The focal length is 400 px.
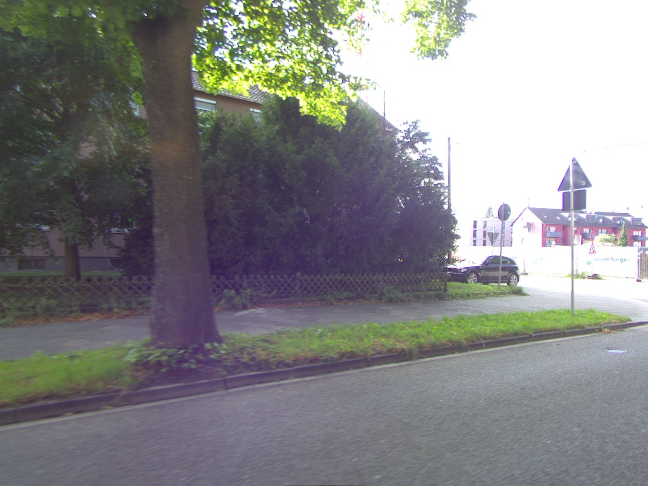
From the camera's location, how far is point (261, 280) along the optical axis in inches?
374

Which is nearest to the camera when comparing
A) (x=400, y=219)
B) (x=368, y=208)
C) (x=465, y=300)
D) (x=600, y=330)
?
(x=600, y=330)

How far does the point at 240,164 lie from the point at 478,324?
24.5 feet

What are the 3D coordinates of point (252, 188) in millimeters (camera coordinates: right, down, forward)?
(-2362, -1716, 13225)

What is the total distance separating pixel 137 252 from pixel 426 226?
8.41 meters

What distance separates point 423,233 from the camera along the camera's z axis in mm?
13252

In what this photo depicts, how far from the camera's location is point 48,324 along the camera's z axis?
22.9 ft

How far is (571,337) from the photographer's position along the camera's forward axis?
704 centimetres

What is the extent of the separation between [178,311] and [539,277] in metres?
24.1

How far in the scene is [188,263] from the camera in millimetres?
4763

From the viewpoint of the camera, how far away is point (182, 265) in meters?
4.72

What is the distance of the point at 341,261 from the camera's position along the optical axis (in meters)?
11.7

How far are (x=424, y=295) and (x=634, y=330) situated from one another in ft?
16.3

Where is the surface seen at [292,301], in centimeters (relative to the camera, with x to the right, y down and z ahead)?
(-75, 136, 960)

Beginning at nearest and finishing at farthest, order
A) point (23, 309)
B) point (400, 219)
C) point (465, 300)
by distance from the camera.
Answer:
point (23, 309) < point (465, 300) < point (400, 219)

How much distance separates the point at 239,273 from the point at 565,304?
8.84 metres

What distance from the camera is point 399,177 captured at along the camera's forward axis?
41.8 feet

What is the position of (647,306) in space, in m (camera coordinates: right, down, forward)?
(9.31, 1.77, 11.33)

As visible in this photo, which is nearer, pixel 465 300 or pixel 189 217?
pixel 189 217

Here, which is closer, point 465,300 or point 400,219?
point 465,300

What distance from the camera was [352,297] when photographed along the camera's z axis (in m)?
10.4

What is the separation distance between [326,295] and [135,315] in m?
4.44
